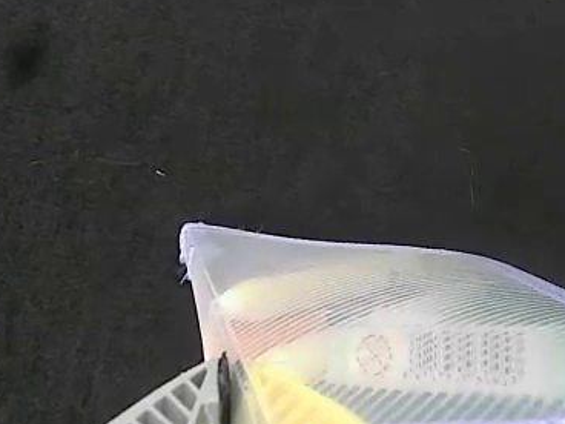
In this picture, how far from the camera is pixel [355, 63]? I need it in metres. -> 0.290
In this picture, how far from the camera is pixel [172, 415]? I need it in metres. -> 0.119
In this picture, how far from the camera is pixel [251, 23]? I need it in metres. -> 0.283
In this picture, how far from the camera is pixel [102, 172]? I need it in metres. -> 0.268
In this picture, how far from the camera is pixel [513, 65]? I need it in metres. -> 0.304
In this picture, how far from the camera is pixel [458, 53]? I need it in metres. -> 0.299
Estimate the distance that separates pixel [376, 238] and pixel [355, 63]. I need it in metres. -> 0.072
